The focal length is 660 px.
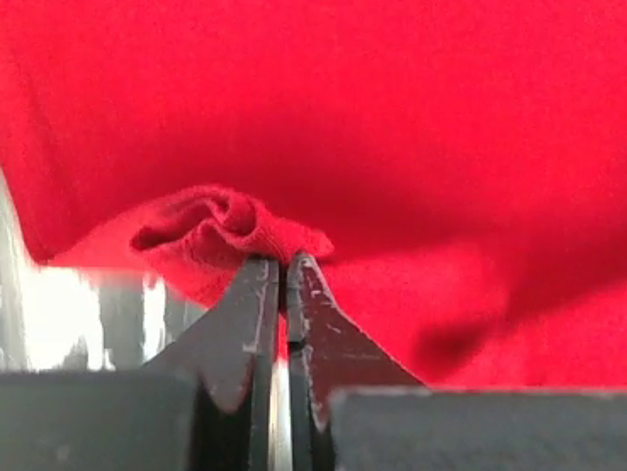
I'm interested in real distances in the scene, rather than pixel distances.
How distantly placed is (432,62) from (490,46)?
3.3cm

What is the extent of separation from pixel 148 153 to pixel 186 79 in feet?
0.15

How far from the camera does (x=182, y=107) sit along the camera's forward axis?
36.8 centimetres

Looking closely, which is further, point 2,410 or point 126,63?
point 126,63

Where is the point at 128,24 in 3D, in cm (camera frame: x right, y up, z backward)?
(-10.3, 11.7, -35.7)

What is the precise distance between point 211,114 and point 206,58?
0.03m

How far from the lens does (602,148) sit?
375mm

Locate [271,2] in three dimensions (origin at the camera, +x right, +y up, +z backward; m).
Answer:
(-0.024, 0.131, -0.364)

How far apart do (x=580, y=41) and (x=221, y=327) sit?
336 mm

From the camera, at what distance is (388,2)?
1.202ft

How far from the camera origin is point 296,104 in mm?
375

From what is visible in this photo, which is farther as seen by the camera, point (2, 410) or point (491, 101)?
point (491, 101)

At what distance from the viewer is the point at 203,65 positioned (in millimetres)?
366

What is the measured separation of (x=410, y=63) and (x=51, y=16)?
0.20m

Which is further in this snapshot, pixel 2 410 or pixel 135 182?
pixel 135 182

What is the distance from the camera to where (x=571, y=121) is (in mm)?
373

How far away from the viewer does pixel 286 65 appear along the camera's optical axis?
1.216 feet

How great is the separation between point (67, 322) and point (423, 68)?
0.24 m

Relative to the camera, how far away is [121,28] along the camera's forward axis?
357 millimetres

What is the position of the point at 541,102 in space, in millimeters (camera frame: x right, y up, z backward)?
(128, 75, -371)

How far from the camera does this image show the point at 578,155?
1.232 feet
